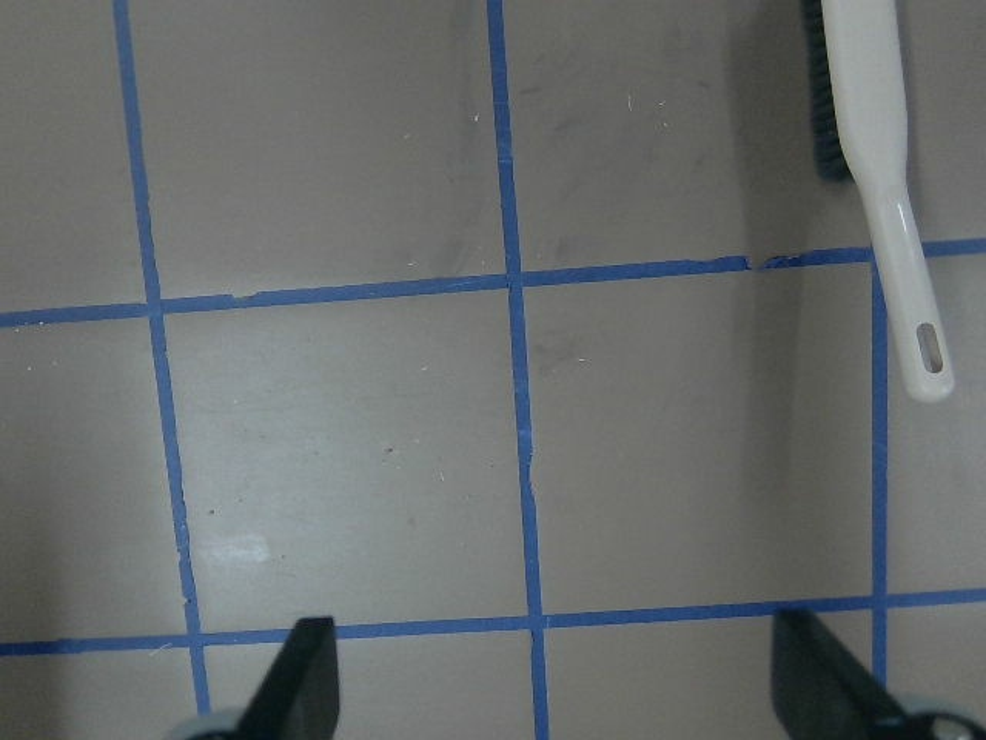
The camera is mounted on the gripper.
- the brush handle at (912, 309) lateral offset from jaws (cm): right 21.3
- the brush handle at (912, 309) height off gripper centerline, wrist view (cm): up 6.8
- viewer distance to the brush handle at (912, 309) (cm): 39.0
